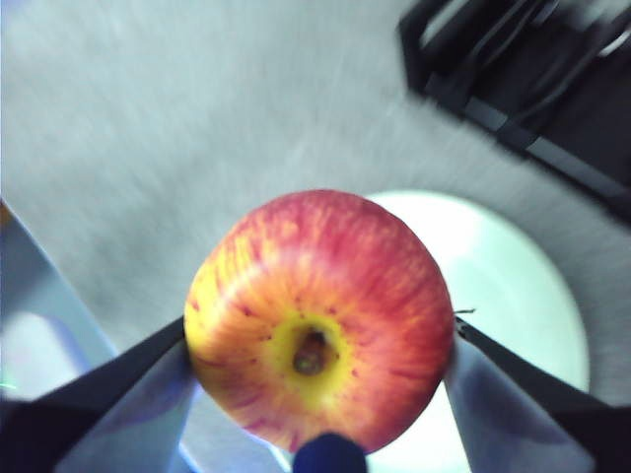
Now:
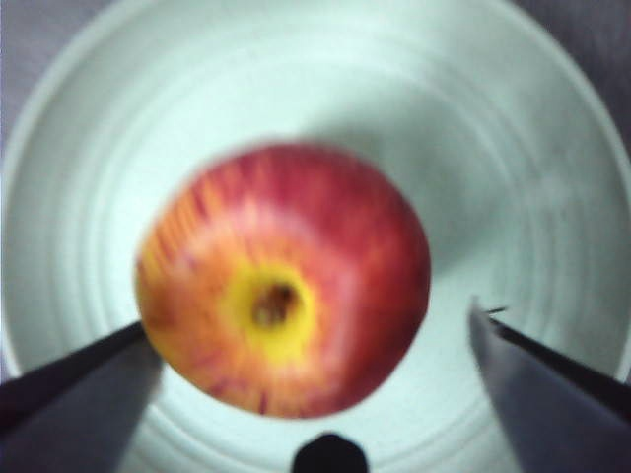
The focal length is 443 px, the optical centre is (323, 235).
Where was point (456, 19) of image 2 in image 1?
[468, 228]
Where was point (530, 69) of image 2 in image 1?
[503, 251]
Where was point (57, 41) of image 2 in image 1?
hidden
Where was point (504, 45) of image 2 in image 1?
[490, 240]
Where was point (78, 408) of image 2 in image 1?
on the gripper
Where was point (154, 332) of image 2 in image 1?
on the gripper
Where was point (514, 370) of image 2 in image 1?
on the gripper
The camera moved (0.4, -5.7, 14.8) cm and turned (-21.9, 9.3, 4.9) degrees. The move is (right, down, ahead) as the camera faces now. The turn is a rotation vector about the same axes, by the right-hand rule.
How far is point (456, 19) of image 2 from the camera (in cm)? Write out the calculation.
Match in image 1: (468, 228)
Lens distortion: small
Without the rotation = (468, 228) rotated by (21.9, -9.3, -4.9) degrees = (391, 42)
Disparity in x = 391 − 456 = -65 px
Pixels from centre = 391 − 323 = 68 px
Depth = (focal length × move right − pixels from centre × move ahead) ÷ disparity = (443 × 0.4 − 68 × 14.8) ÷ (-65) = (177.2 − 1006.4) ÷ (-65) = -829.2 ÷ (-65) = 12.8 cm
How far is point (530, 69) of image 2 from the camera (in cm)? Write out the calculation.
Match in image 1: (503, 251)
Lens distortion: small
Without the rotation = (503, 251) rotated by (21.9, -9.3, -4.9) degrees = (425, 66)
Disparity in x = 425 − 530 = -105 px
Pixels from centre = 425 − 323 = 102 px
Depth = (focal length × move right − pixels from centre × move ahead) ÷ disparity = (443 × 0.4 − 102 × 14.8) ÷ (-105) = (177.2 − 1509.6) ÷ (-105) = -1332.4 ÷ (-105) = 12.7 cm
